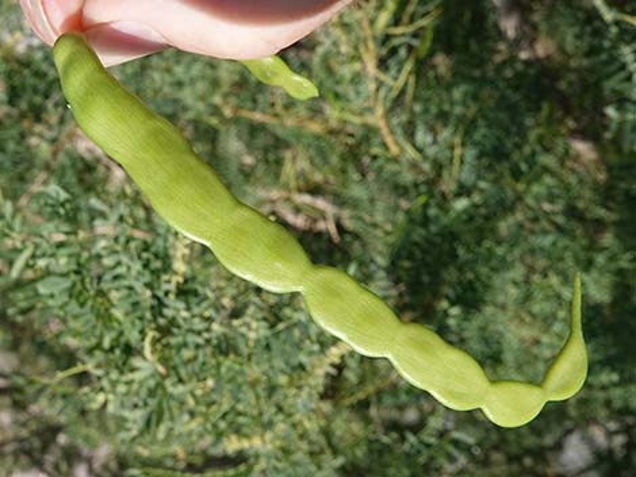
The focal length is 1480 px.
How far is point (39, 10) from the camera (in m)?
0.238
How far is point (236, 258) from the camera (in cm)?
22.1
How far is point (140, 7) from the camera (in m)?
0.235
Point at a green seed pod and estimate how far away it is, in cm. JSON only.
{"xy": [286, 257], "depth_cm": 22.3}
